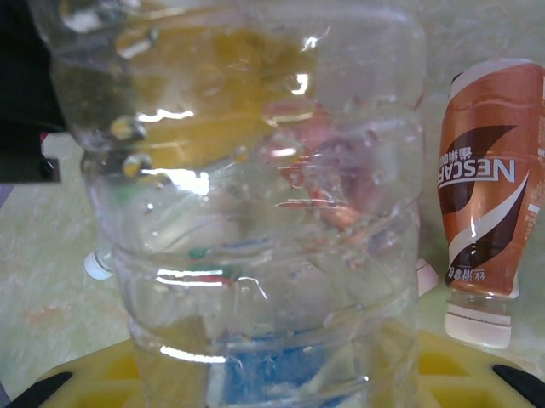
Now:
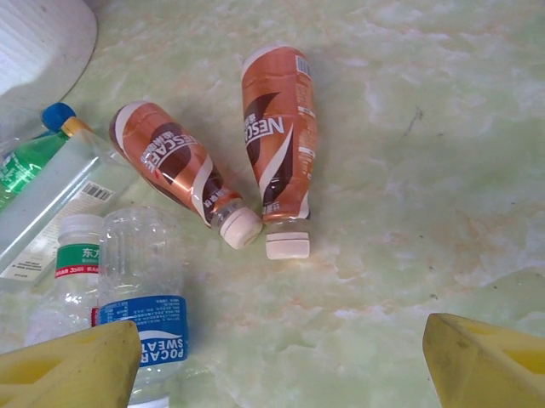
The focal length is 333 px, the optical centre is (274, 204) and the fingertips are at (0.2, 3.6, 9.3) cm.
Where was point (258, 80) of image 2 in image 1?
[485, 104]
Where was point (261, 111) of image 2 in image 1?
[483, 147]
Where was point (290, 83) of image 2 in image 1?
[532, 116]
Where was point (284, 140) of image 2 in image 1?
[513, 192]
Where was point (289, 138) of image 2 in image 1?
[520, 190]
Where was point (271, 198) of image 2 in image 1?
[467, 261]
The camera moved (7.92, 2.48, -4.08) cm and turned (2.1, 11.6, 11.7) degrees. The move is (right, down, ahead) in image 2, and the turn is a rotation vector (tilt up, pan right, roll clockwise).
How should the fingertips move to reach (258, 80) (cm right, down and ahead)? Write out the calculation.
Match in image 1: (485, 104)
Lens distortion: small
Corrected for the turn = (485, 104) rotated by (-2.1, -11.6, -11.7) degrees = (379, 96)
Shift in x = 379 - 258 = 121 px
Pixels from centre = 379 - 274 = 105 px
Depth = (focal length * move right - pixels from centre * move ahead) / shift = (333 * 7.92 - 105 * (-4.08)) / 121 = (2637.36 - (-428.4)) / 121 = 3065.76 / 121 = 25.3 cm
Right of the camera ~ -1.3 cm
Down from the camera ~ -9.6 cm
From the fingertips = (right, down, depth) - fingertips = (-1.3, -9.6, 25.3) - (0.2, 3.6, 9.3) = (-1.5, -13.2, 16.0) cm
Between the fingers? no
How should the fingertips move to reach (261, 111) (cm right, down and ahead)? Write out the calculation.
Match in image 1: (483, 147)
Lens distortion: small
Corrected for the turn = (483, 147) rotated by (-2.1, -11.6, -11.7) degrees = (385, 133)
Shift in x = 385 - 261 = 124 px
Pixels from centre = 385 - 274 = 111 px
Depth = (focal length * move right - pixels from centre * move ahead) / shift = (333 * 7.92 - 111 * (-4.08)) / 124 = (2637.36 - (-452.88)) / 124 = 3090.24 / 124 = 24.9 cm
Right of the camera = (x - centre x) * depth / focal length = (261 - 274) * 24.9 / 333 = -1.0 cm
Down from the camera = (y - centre y) * depth / focal length = (111 - 204) * 24.9 / 333 = -7.0 cm
From the fingertips = (right, down, depth) - fingertips = (-1.0, -7.0, 24.9) - (0.2, 3.6, 9.3) = (-1.2, -10.6, 15.6) cm
Between the fingers? no
